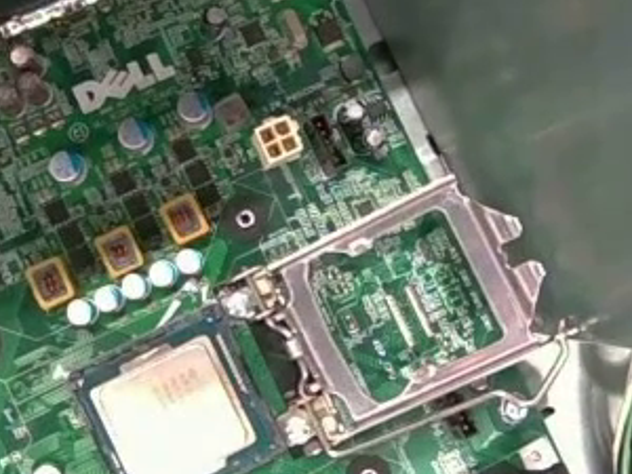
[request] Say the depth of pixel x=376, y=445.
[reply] 22.1 cm
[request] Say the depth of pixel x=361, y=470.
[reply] 22.0 cm
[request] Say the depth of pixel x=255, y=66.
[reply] 22.3 cm
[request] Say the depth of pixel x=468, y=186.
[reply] 22.5 cm
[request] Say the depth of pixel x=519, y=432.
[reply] 22.7 cm
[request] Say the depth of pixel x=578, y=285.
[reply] 18.9 cm
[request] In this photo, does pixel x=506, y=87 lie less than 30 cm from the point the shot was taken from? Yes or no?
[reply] Yes
